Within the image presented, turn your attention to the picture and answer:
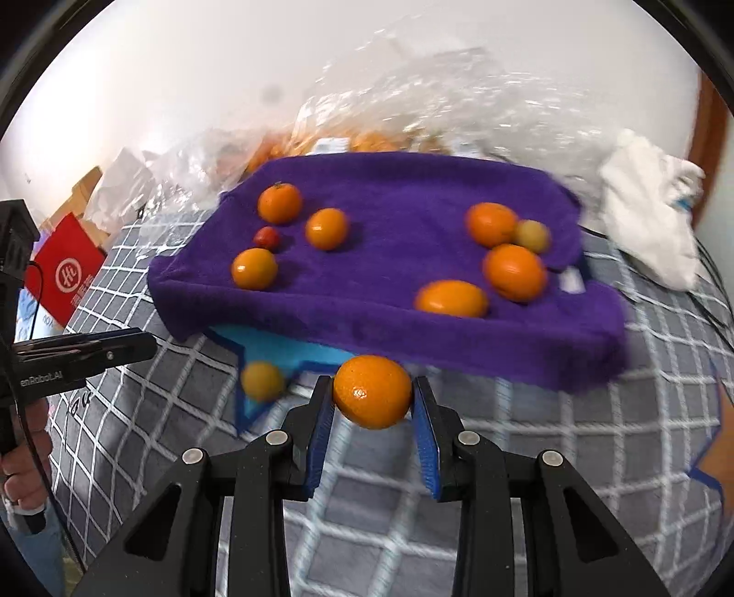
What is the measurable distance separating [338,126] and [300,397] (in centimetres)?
35.7

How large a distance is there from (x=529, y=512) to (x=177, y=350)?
0.796ft

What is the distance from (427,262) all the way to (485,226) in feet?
0.177

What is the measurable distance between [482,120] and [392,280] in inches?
10.48

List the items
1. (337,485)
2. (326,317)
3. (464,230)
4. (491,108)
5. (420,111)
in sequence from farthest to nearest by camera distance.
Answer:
(420,111) > (491,108) > (464,230) > (326,317) > (337,485)

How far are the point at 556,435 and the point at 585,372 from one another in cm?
4.0

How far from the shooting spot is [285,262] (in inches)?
8.84

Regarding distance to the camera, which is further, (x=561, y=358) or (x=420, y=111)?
(x=420, y=111)

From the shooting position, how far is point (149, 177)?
0.404 meters

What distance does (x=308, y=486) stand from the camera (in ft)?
0.213

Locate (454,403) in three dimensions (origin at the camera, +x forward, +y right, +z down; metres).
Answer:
(0.147, 0.046, 0.050)

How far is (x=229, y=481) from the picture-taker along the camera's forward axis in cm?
6.3

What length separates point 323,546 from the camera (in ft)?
0.345

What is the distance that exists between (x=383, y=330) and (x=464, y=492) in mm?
99

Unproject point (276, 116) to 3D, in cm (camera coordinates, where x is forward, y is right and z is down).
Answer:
(38.3, -16.4, -33.8)

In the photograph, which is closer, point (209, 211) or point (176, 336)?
point (176, 336)

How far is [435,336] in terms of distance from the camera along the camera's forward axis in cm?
14.7

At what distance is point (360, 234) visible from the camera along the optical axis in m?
0.237

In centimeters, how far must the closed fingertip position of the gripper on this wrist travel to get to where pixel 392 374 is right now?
2.3

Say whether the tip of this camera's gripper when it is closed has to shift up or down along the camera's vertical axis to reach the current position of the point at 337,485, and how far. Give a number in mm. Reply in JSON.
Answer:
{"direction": "down", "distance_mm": 52}

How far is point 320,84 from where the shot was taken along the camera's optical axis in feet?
1.001

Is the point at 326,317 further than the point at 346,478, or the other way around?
the point at 326,317

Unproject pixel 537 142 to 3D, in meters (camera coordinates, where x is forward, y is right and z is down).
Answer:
(0.276, 0.217, -0.224)

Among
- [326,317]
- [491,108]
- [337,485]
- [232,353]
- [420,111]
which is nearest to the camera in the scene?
[337,485]

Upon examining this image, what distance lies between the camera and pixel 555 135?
0.852 ft

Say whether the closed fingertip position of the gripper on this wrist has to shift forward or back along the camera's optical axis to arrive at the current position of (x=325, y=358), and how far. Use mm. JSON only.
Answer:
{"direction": "forward", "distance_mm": 45}

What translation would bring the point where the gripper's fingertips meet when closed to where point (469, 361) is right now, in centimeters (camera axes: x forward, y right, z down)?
(2.2, 5.3, -0.9)
